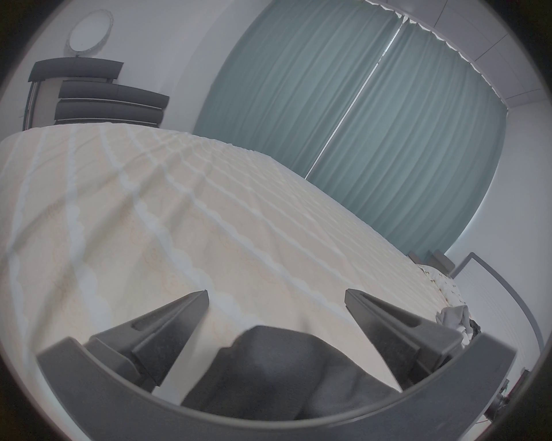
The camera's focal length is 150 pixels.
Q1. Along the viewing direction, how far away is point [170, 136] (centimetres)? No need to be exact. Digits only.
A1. 35

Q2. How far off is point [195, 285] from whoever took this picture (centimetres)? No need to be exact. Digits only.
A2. 10

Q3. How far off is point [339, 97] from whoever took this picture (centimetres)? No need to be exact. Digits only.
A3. 104

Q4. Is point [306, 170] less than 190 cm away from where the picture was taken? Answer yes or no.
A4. yes

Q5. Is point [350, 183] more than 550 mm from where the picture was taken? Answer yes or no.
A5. yes

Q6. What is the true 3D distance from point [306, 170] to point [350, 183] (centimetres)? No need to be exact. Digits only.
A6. 42

